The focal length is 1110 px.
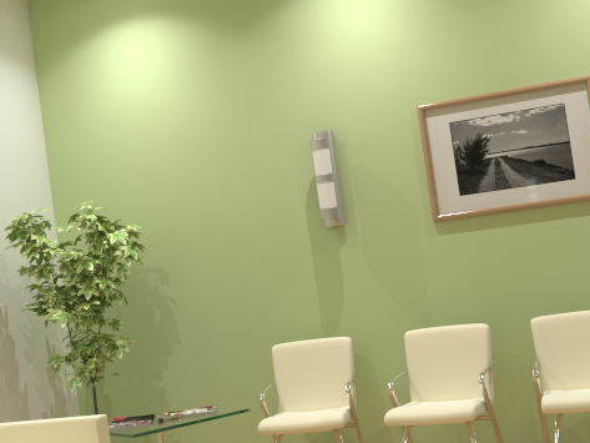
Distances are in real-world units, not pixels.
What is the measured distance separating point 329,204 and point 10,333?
209 cm

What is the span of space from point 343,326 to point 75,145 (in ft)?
7.09

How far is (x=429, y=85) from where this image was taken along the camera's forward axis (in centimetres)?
660

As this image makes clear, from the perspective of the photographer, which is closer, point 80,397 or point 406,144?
point 406,144

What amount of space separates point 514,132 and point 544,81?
332mm

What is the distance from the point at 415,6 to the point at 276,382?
7.83ft

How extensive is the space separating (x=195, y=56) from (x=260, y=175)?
0.88 metres

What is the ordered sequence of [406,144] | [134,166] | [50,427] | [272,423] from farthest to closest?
[134,166] → [406,144] → [272,423] → [50,427]

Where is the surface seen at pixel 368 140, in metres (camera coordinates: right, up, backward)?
(0.44, 0.49, -6.71)

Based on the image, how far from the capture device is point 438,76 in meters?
6.58

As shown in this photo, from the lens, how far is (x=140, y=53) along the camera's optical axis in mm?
7151

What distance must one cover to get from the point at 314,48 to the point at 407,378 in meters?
2.08

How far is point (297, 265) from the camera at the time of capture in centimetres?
685

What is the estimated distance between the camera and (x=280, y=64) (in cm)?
687

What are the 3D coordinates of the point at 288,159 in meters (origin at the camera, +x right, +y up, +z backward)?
(-0.04, 0.39, -6.86)

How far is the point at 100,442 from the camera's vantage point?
17.6 ft

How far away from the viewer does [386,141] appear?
21.9 ft

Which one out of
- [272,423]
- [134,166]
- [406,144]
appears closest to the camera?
[272,423]

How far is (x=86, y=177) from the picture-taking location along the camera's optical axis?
727cm

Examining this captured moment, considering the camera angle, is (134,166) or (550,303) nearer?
(550,303)

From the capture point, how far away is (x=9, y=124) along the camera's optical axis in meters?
6.96

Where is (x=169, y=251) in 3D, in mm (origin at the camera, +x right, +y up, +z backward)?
(-815, -193, -7107)

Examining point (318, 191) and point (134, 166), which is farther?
point (134, 166)
